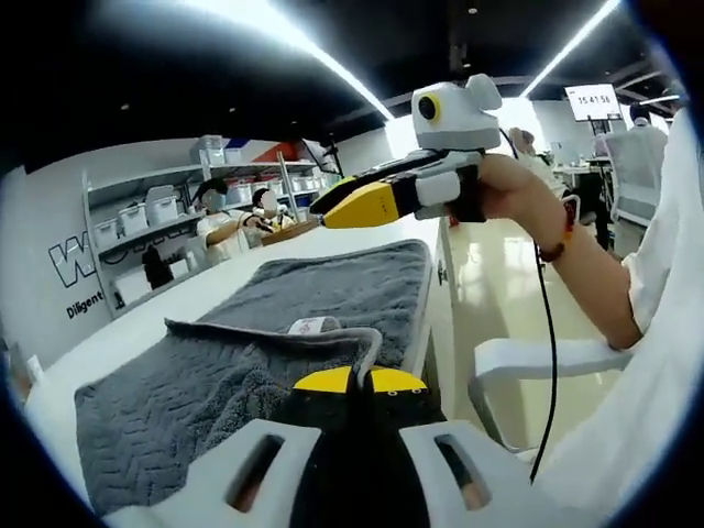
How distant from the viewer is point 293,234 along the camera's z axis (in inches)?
48.63

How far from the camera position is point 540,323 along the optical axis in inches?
43.76

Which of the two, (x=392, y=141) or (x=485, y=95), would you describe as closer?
(x=485, y=95)

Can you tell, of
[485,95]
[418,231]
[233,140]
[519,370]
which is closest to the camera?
[485,95]

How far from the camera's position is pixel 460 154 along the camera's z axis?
158 mm

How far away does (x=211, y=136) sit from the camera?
220.0cm

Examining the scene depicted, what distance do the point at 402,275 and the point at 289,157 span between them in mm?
4787

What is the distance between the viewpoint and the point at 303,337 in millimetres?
154

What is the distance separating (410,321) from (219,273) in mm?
824

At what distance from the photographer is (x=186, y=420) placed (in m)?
0.093

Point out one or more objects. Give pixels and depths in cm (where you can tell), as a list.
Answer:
- smooth white table [143,314]
- small white label [311,325]: 16.8 cm

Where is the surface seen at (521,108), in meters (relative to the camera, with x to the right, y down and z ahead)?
(4.064, -3.782, 3.614)

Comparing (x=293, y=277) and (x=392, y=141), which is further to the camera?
(x=392, y=141)

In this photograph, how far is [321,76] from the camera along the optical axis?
8.269 ft

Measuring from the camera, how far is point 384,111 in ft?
13.597

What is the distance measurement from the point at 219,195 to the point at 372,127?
16.336 feet

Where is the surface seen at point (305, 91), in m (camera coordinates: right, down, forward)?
(-0.774, -2.623, 2.801)

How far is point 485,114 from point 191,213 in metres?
2.620
